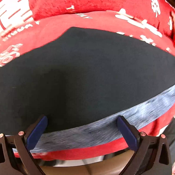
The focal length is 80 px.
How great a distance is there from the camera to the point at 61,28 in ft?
0.638

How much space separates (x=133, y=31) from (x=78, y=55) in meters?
0.253

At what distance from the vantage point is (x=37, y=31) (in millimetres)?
220

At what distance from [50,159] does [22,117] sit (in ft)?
0.278

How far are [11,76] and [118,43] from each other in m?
0.211

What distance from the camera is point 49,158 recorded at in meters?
0.088

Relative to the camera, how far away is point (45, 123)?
3.61 inches

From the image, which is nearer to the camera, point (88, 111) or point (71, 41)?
point (88, 111)

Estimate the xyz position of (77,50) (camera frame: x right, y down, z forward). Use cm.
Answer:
(-1.6, -6.0, 12.4)

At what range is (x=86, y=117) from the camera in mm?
102

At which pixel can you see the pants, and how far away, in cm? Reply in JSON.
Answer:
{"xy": [81, 75], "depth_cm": 11.4}

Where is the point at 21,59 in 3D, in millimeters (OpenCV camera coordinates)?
(-127, -57, 116)

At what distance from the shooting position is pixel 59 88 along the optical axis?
109 millimetres

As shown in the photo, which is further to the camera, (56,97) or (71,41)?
(71,41)

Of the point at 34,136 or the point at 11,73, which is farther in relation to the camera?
the point at 11,73

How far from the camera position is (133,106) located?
10.9 centimetres

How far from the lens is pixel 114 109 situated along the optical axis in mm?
107
